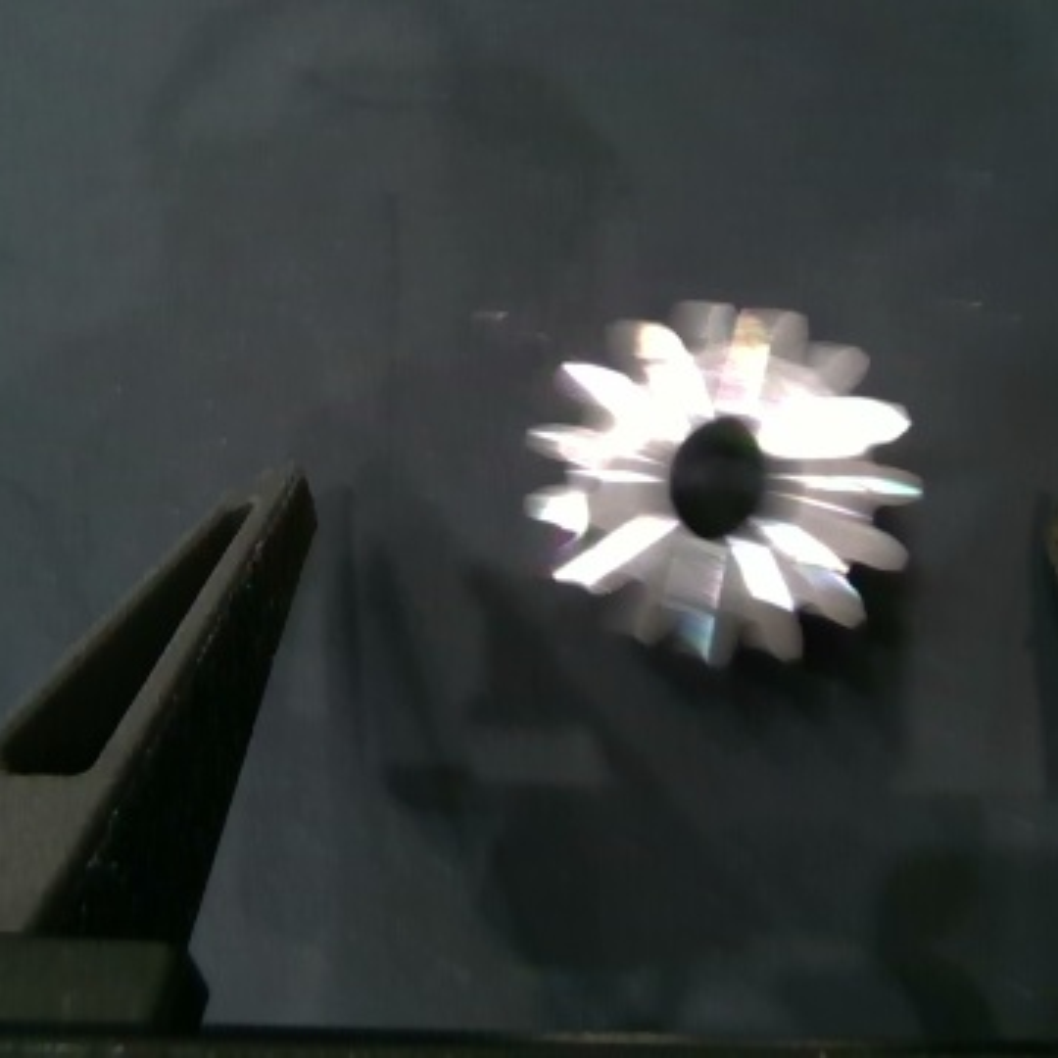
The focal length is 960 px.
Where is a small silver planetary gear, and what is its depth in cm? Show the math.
Pixel: (724, 495)
Endpoints: (569, 477), (922, 492)
Size in the image = sqrt((922 - 569)^2 + (492 - 477)^2) = 353 px
Actual size ≈ 4.0 cm
Depth = focal length * actual size / size in the image = 960 * 4.0 / 353 = 10.9 cm
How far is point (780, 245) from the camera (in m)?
0.14
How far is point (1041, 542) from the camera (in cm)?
13.2
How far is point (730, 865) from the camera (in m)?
0.13
